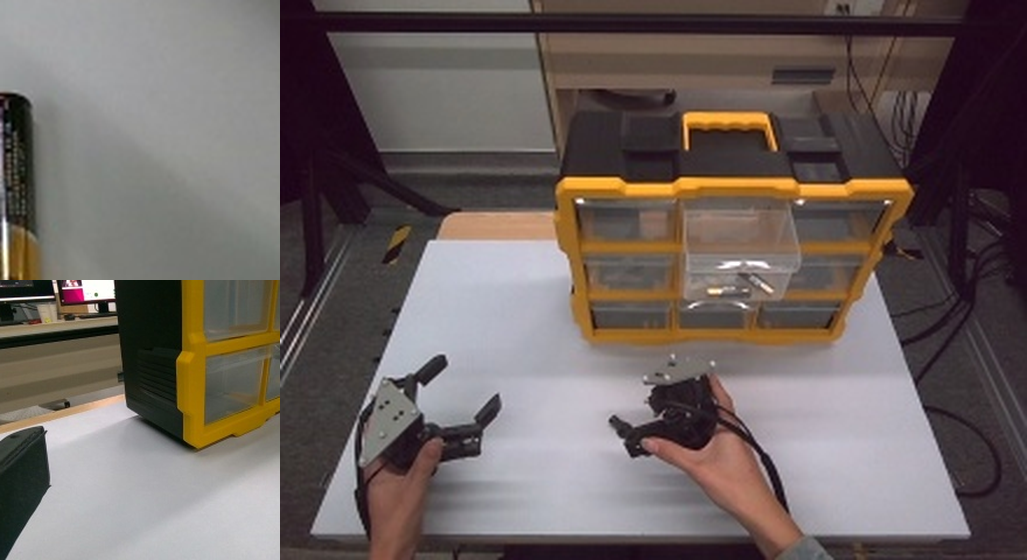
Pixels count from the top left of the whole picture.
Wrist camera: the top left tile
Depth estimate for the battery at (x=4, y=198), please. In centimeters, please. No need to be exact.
13 centimeters
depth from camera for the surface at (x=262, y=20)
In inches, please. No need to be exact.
7 inches
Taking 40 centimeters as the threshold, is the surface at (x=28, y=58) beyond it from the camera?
no
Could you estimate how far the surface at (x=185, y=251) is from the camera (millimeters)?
142 millimeters
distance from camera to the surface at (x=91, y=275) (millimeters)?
139 millimeters
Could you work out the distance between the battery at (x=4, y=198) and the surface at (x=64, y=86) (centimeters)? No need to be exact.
4 centimeters
